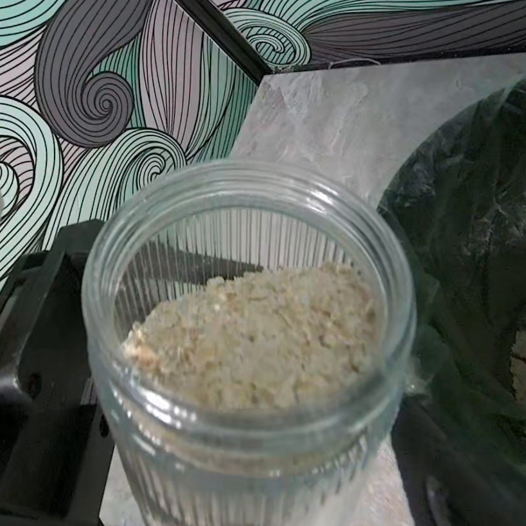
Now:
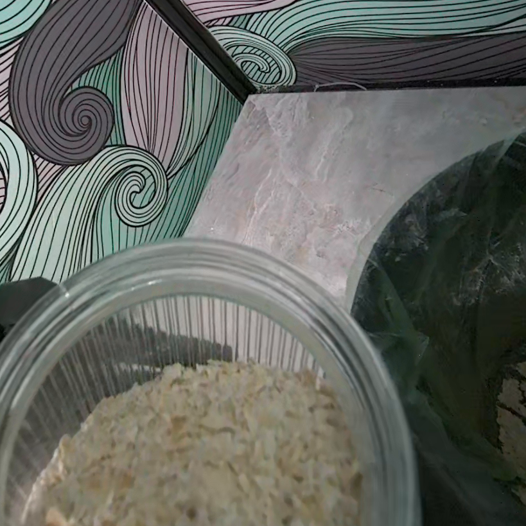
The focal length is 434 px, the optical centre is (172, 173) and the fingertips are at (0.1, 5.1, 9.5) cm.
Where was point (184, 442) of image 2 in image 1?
[238, 305]
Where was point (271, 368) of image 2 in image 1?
[299, 267]
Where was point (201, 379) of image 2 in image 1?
[241, 280]
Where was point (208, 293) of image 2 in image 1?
[246, 204]
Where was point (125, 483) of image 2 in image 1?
[196, 331]
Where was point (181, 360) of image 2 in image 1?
[221, 274]
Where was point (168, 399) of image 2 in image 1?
[219, 290]
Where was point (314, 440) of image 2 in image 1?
[338, 294]
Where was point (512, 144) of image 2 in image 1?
[511, 90]
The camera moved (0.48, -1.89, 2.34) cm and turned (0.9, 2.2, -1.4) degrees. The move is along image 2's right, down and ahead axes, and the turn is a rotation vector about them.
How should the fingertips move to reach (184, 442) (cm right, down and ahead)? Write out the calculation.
In image 1: (238, 305)
Lens distortion: small
Corrected for the turn = (238, 305) rotated by (-0.9, -2.2, 1.4) degrees = (218, 313)
Shift in y = 313 - 442 = -129 px
Pixels from centre = 313 - 173 = 140 px
Depth = (focal length * move down - pixels from centre * move ahead) / shift = (434 * (-1.89) - 140 * 2.34) / (-129) = (-820.26 - 327.6) / (-129) = -1147.86 / (-129) = 8.9 cm
Right of the camera: about 0.2 cm
Down from the camera: about 5.2 cm
Offset = (right, down, depth) - fingertips = (0.2, 5.2, 8.9) - (0.1, 5.1, 9.5) = (0.1, 0.1, -0.6) cm
Would the fingertips close on that exact spot? yes
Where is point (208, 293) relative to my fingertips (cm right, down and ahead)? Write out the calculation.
In image 1: (246, 204)
Lens distortion: small
Corrected for the turn = (246, 204) rotated by (-0.9, -2.2, 1.4) degrees = (228, 212)
Shift in y = 212 - 293 = -81 px
Pixels from centre = 212 - 173 = 39 px
Depth = (focal length * move down - pixels from centre * move ahead) / shift = (434 * (-1.89) - 39 * 2.34) / (-81) = (-820.26 - 91.26) / (-81) = -911.52 / (-81) = 11.3 cm
Right of the camera: about 0.9 cm
Down from the camera: about 2.9 cm
Offset = (right, down, depth) - fingertips = (0.9, 2.9, 11.3) - (0.1, 5.1, 9.5) = (0.8, -2.2, 1.8) cm
Would the fingertips close on that exact spot? no
